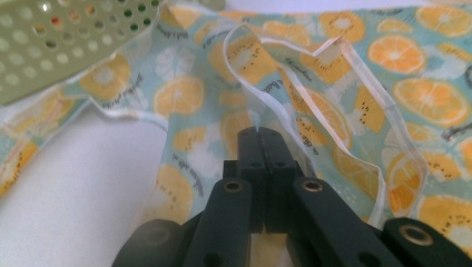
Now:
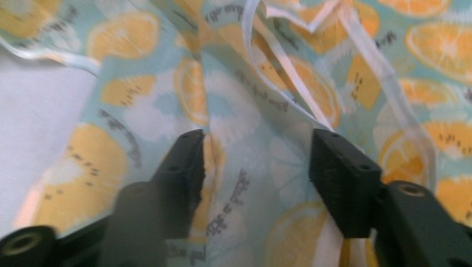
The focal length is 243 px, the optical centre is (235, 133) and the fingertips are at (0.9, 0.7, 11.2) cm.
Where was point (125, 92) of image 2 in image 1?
[187, 141]
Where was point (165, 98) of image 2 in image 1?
[215, 144]
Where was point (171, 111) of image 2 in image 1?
[221, 154]
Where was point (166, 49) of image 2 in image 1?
[211, 106]
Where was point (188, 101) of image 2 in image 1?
[232, 146]
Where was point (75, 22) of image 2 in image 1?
[140, 86]
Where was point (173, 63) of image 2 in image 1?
[218, 117]
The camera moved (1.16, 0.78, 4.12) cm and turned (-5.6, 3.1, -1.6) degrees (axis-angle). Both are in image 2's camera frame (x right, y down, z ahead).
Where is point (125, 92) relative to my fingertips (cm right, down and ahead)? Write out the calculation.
Match in image 1: (187, 141)
Lens distortion: small
Without the rotation = (187, 141) rotated by (5.6, -3.1, 1.6) degrees = (173, 116)
Disparity in x = 173 - 125 = 48 px
Pixels from centre = 173 - 235 = -62 px
Depth = (focal length · move right - pixels from centre · move ahead) / disparity = (243 · 1.16 - (-62) · 4.12) / 48 = (281.88 - (-255.44)) / 48 = 537.32 / 48 = 11.2 cm
Right of the camera = (x - centre x) · depth / focal length = (125 - 235) · 11.2 / 243 = -5.1 cm
Down from the camera = (y - centre y) · depth / focal length = (92 - 133) · 11.2 / 243 = -1.9 cm
From the fingertips = (right, down, depth) - fingertips = (-5.1, -1.9, 11.2) - (0.9, 0.7, 11.2) = (-6.0, -2.6, 0.0) cm
Is that point where the fingertips would close? no
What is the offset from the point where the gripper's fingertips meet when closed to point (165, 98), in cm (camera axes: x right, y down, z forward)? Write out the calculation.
Match in image 1: (215, 144)
Lens distortion: small
Without the rotation = (215, 144) rotated by (5.6, -3.1, 1.6) degrees = (202, 119)
Disparity in x = 202 - 165 = 37 px
Pixels from centre = 202 - 235 = -33 px
Depth = (focal length · move right - pixels from centre · move ahead) / disparity = (243 · 1.16 - (-33) · 4.12) / 37 = (281.88 - (-135.96)) / 37 = 417.84 / 37 = 11.3 cm
Right of the camera = (x - centre x) · depth / focal length = (165 - 235) · 11.3 / 243 = -3.3 cm
Down from the camera = (y - centre y) · depth / focal length = (98 - 133) · 11.3 / 243 = -1.6 cm
From the fingertips = (right, down, depth) - fingertips = (-3.3, -1.6, 11.3) - (0.9, 0.7, 11.2) = (-4.2, -2.3, 0.1) cm
Is that point where the fingertips would close? no
